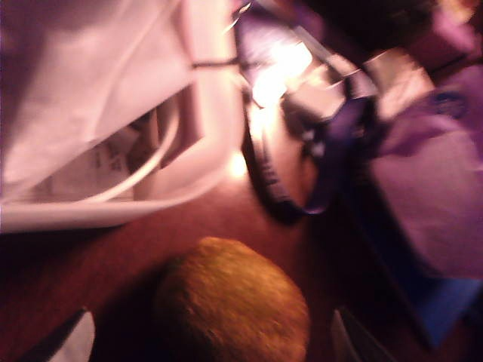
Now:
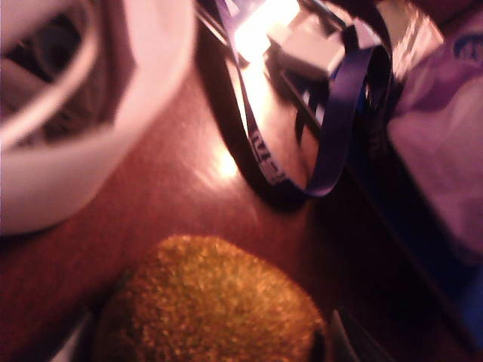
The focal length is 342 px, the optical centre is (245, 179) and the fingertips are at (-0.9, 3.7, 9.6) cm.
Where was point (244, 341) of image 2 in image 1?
[252, 307]
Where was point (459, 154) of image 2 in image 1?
[424, 192]
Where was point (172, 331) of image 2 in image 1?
[210, 296]
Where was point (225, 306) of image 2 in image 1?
[244, 286]
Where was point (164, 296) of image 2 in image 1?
[205, 275]
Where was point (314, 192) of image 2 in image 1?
[311, 211]
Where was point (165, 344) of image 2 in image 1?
[206, 305]
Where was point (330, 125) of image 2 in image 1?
[328, 159]
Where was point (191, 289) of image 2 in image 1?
[223, 273]
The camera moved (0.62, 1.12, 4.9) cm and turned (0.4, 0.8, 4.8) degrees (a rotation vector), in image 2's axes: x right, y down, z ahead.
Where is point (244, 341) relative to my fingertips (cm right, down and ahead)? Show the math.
Same point in image 1: (252, 307)
Lens distortion: small
Corrected for the turn = (252, 307) rotated by (-0.4, -0.8, -4.8) degrees = (258, 309)
Shift in y = 309 - 341 = -32 px
Pixels from centre = 309 - 179 = 130 px
Depth = (focal length × move down - pixels from centre × move ahead) / shift = (342 × 1.12 - 130 × 4.9) / (-32) = (383.04 - 637) / (-32) = -253.96 / (-32) = 7.9 cm
Right of the camera = (x - centre x) × depth / focal length = (244 - 245) × 7.9 / 342 = 0.0 cm
Down from the camera = (y - centre y) × depth / focal length = (341 - 179) × 7.9 / 342 = 3.7 cm
From the fingertips = (right, down, depth) - fingertips = (0.0, 3.7, 7.9) - (-0.9, 3.7, 9.6) = (0.9, 0.0, -1.7) cm
Between the fingers? yes
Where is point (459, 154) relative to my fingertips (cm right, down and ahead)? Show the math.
Same point in image 1: (424, 192)
Lens distortion: small
Corrected for the turn = (424, 192) rotated by (-0.4, -0.8, -4.8) degrees = (419, 180)
Shift in x = 419 - 459 = -40 px
Pixels from centre = 419 - 245 = 174 px
Depth = (focal length × move right - pixels from centre × move ahead) / shift = (342 × 0.62 - 174 × 4.9) / (-40) = (212.04 - 852.6) / (-40) = -640.56 / (-40) = 16.0 cm
Right of the camera = (x - centre x) × depth / focal length = (459 - 245) × 16.0 / 342 = 10.0 cm
Down from the camera = (y - centre y) × depth / focal length = (154 - 179) × 16.0 / 342 = -1.2 cm
From the fingertips = (right, down, depth) - fingertips = (10.0, -1.2, 16.0) - (-0.9, 3.7, 9.6) = (10.9, -4.9, 6.4) cm
Between the fingers? no
